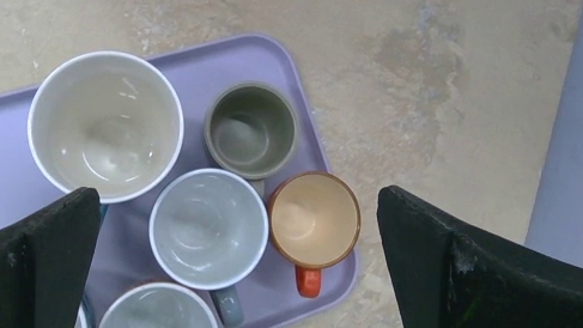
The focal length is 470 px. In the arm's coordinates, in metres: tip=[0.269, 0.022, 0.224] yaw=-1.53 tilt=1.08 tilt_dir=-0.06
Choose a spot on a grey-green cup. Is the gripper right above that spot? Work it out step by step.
Grey-green cup: pixel (250, 126)
Spot straight below the gripper: (191, 214)
Gap right in the picture ≈ 0.045 m
Gap up in the picture ≈ 0.067 m
Picture right, in the arm's axes = (cos(yaw), sin(yaw)) = (cos(-1.53), sin(-1.53)) = (0.041, -0.999)
Picture up, in the arm's axes = (-sin(yaw), cos(yaw)) = (0.999, 0.041)
Move = gap right × picture right + gap up × picture up = 0.045 × (0.041, -0.999) + 0.067 × (0.999, 0.041) = (0.069, -0.042) m
Goal = tip + move = (0.269, 0.022) + (0.069, -0.042) = (0.338, -0.020) m
Length of the move = √(0.069² + (-0.042)²) = 0.081 m
Lined up (within 0.02 m)? 0.081 ≥ 0.02, so no
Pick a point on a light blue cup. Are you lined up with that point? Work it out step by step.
Light blue cup: pixel (207, 228)
Spot straight below the gripper: (191, 214)
Gap right in the picture ≈ 0.012 m
Gap up in the picture ≈ -0.009 m
Picture right, in the arm's axes = (cos(yaw), sin(yaw)) = (cos(-1.53), sin(-1.53)) = (0.041, -0.999)
Picture up, in the arm's axes = (-sin(yaw), cos(yaw)) = (0.999, 0.041)
Move = gap right × picture right + gap up × picture up = 0.012 × (0.041, -0.999) + (-0.009) × (0.999, 0.041) = (-0.008, -0.012) m
Goal = tip + move = (0.269, 0.022) + (-0.008, -0.012) = (0.261, 0.010) m
Length of the move = √((-0.008)² + (-0.012)²) = 0.014 m
Lined up (within 0.02 m)? 0.014 < 0.02, so yes
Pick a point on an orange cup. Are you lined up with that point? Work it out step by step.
Orange cup: pixel (314, 213)
Spot straight below the gripper: (191, 214)
Gap right in the picture ≈ 0.092 m
Gap up in the picture ≈ 0.000 m
Picture right, in the arm's axes = (cos(yaw), sin(yaw)) = (cos(-1.53), sin(-1.53)) = (0.041, -0.999)
Picture up, in the arm's axes = (-sin(yaw), cos(yaw)) = (0.999, 0.041)
Move = gap right × picture right + gap up × picture up = 0.092 × (0.041, -0.999) + 0.000 × (0.999, 0.041) = (0.004, -0.092) m
Goal = tip + move = (0.269, 0.022) + (0.004, -0.092) = (0.273, -0.070) m
Length of the move = √(0.004² + (-0.092)²) = 0.092 m
Lined up (within 0.02 m)? 0.092 ≥ 0.02, so no
